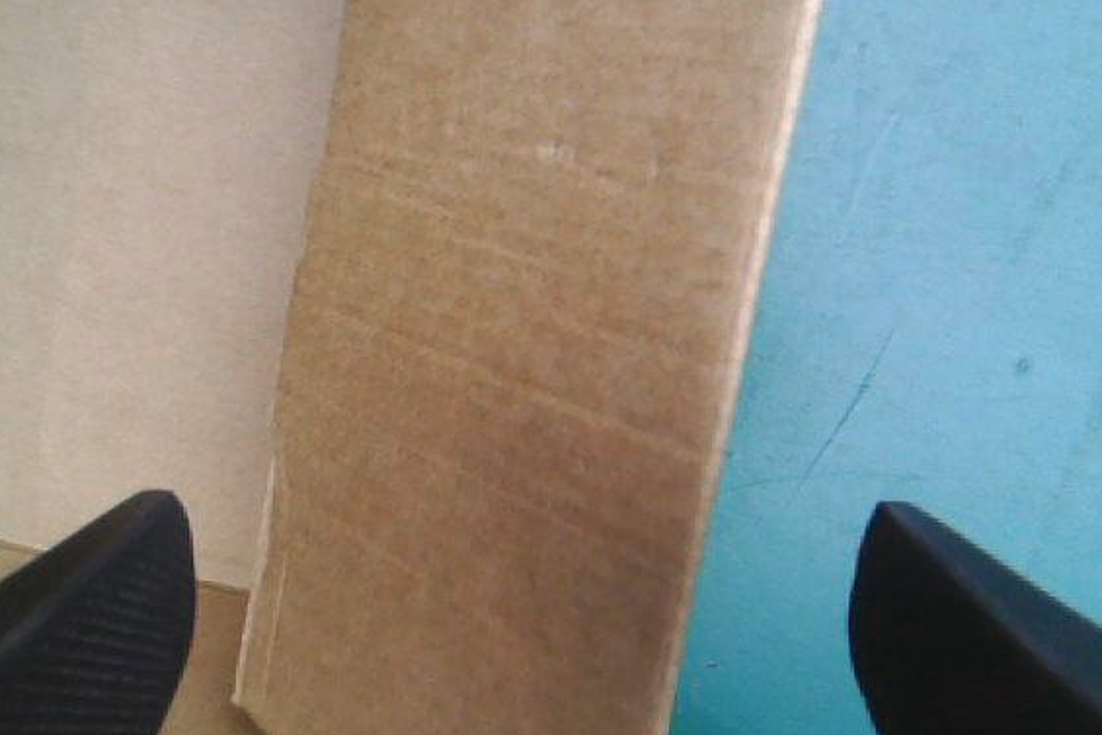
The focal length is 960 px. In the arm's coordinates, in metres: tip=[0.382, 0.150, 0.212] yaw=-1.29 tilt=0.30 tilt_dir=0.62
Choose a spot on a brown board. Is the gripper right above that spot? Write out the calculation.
Brown board: pixel (576, 63)
Where the gripper would land: (535, 527)
Error right in the image ≈ 0.004 m
Error up in the image ≈ 0.067 m
Image right, in the arm's axes = (cos(yaw), sin(yaw)) = (cos(-1.29), sin(-1.29)) = (0.277, -0.961)
Image up, in the arm's axes = (-sin(yaw), cos(yaw)) = (0.961, 0.277)
Move = error right × image right + error up × image up = 0.004 × (0.277, -0.961) + 0.067 × (0.961, 0.277) = (0.065, 0.015) m
Goal = tip + move = (0.382, 0.150) + (0.065, 0.015) = (0.447, 0.165) m
Distance to move = √(0.065² + 0.015²) = 0.067 m
Lined up (within 0.02 m)? 0.067 ≥ 0.02, so no
